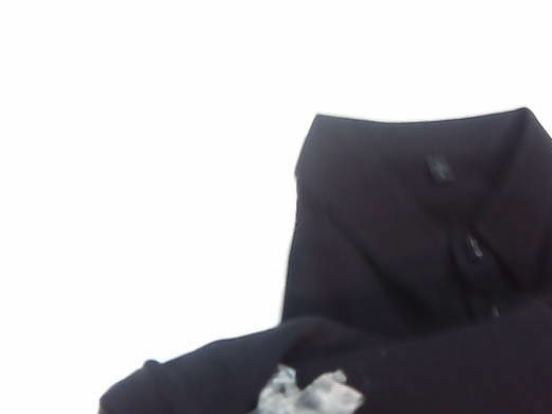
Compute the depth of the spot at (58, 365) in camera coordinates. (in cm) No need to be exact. 22 cm
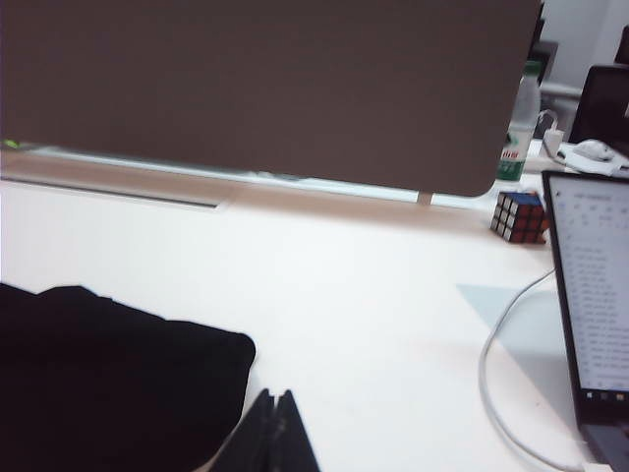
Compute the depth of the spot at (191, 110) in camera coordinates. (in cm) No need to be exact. 72 cm
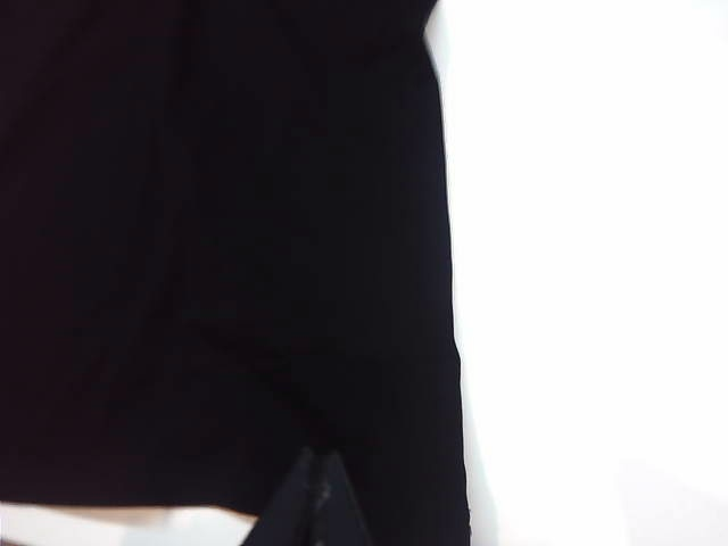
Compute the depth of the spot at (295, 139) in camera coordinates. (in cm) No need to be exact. 31 cm
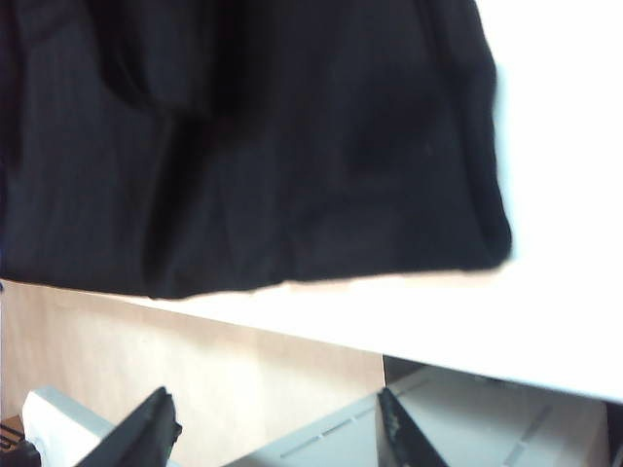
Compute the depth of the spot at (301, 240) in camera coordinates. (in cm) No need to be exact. 17 cm
